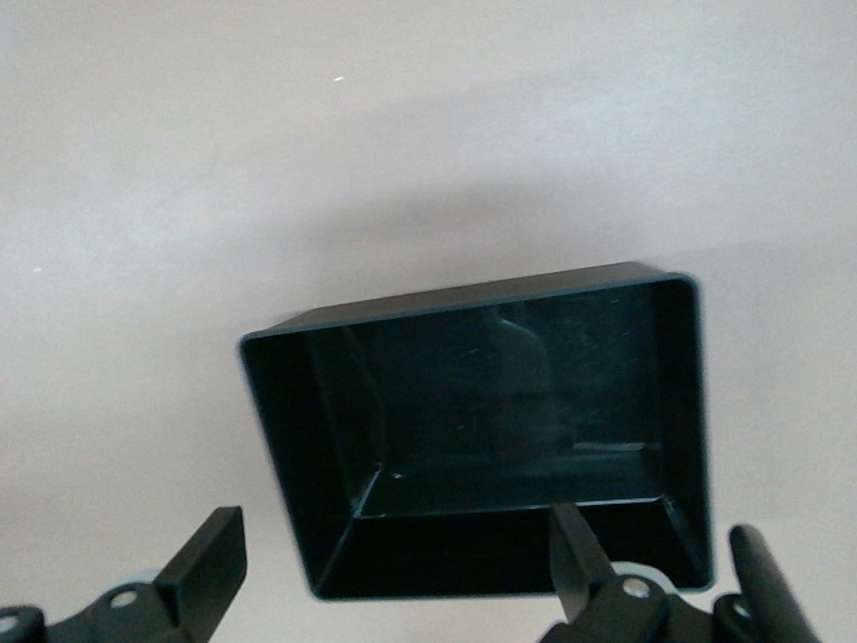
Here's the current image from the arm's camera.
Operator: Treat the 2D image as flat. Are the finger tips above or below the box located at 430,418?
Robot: below
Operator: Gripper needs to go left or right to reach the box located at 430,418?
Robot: right
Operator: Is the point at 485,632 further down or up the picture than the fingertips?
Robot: down
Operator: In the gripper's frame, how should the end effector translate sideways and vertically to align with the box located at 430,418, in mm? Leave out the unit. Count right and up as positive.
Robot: [12, -60]
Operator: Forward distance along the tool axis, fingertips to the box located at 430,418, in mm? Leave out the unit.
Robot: 297
